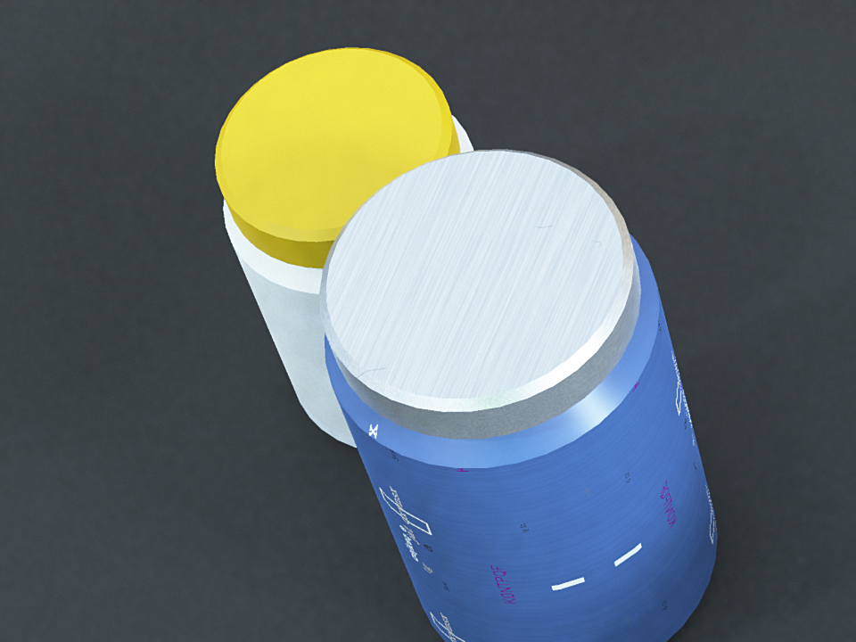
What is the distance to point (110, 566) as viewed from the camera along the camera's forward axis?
843mm

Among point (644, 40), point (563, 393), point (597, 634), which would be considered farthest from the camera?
point (644, 40)

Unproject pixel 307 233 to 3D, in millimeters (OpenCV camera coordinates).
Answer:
(-28, -20, 768)

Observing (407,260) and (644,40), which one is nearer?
(407,260)

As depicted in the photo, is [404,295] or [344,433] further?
[344,433]

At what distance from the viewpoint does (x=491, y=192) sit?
72.7 centimetres

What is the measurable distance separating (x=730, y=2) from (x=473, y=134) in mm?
80

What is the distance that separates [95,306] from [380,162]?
0.477 ft

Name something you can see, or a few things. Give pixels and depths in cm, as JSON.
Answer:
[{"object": "jar", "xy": [519, 403], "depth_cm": 69.8}]

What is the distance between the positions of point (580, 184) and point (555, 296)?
0.099 feet

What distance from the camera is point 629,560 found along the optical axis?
75.6 centimetres

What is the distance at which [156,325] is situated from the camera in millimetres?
884

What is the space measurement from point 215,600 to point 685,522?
131mm

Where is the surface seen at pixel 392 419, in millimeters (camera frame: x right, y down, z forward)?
(-8, 21, 713)

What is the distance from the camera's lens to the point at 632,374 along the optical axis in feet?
2.347

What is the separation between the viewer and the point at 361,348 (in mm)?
711

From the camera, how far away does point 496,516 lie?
2.387 feet

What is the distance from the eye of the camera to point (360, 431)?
0.725 m
